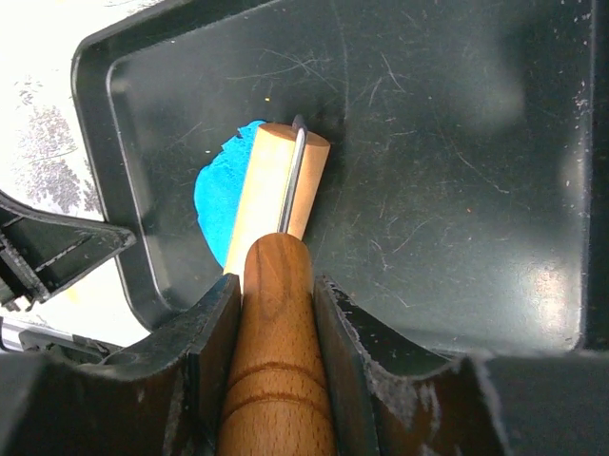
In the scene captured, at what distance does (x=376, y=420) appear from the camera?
0.200 feet

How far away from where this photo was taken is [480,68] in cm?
19.7

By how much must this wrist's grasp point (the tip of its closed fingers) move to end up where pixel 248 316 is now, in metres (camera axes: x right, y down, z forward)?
(-0.006, 0.006, -0.029)

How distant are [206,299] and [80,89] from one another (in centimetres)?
28.0

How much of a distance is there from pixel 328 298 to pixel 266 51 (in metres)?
0.183

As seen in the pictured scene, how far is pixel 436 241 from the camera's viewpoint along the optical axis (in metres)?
0.230

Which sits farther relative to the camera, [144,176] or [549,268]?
[144,176]

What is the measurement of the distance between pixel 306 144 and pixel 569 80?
0.117m

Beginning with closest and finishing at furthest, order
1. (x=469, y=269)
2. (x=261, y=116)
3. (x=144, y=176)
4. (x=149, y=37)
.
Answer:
1. (x=469, y=269)
2. (x=261, y=116)
3. (x=149, y=37)
4. (x=144, y=176)

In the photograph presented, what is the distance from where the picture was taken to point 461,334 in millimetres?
238

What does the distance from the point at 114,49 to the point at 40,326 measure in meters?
0.393

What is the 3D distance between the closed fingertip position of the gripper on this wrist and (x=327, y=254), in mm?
120

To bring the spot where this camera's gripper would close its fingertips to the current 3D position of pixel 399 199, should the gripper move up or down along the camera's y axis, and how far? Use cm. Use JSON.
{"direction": "up", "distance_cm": 3.6}

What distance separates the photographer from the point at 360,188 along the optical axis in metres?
0.242

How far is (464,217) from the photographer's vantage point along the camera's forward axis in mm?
219

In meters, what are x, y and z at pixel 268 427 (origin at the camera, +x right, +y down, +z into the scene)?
(-0.007, 0.041, 0.083)

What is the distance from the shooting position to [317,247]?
0.268 metres

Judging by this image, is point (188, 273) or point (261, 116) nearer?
point (261, 116)

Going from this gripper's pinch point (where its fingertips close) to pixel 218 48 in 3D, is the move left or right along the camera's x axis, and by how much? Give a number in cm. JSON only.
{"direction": "left", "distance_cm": 4.6}

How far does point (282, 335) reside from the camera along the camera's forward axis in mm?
109

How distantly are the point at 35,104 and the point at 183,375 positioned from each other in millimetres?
418

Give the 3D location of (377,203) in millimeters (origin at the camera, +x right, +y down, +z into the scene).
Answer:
(41, -14, 240)

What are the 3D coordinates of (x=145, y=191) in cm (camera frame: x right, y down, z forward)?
(-13.3, -3.0, 33.6)

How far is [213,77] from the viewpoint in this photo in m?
0.271

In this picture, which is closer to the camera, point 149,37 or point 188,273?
point 149,37

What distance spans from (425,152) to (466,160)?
0.020m

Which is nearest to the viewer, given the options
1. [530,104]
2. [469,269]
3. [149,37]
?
[530,104]
